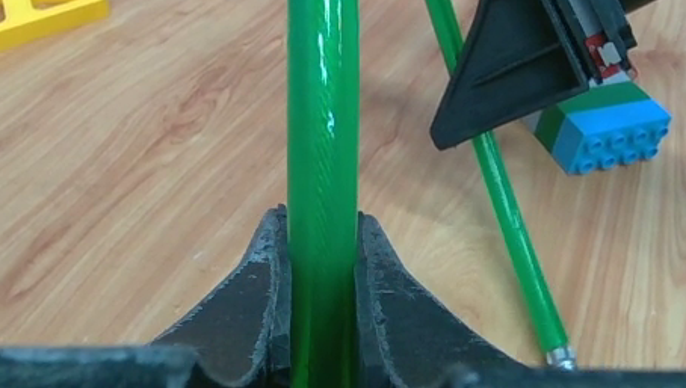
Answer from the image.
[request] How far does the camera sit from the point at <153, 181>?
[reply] Approximately 14.1 inches.
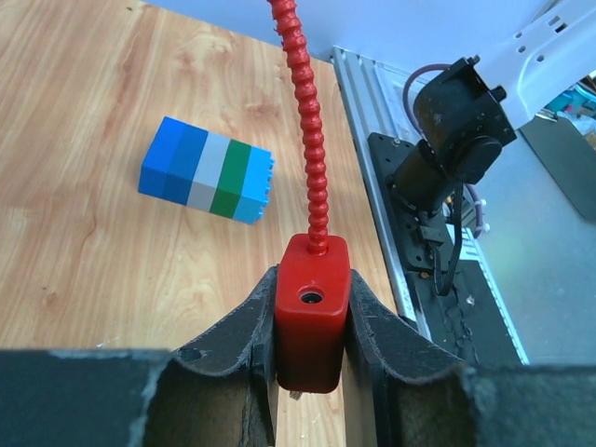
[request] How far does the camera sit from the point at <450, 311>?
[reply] Approximately 14.5 inches.
